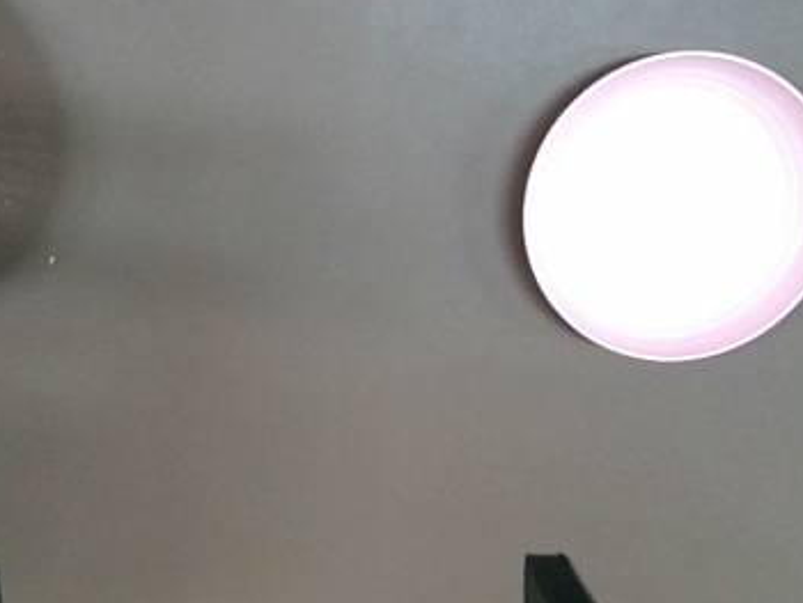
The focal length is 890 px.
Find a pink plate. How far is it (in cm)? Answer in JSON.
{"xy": [680, 216], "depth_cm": 56.8}
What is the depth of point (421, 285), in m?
0.594
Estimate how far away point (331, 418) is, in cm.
61.8
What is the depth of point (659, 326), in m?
0.580
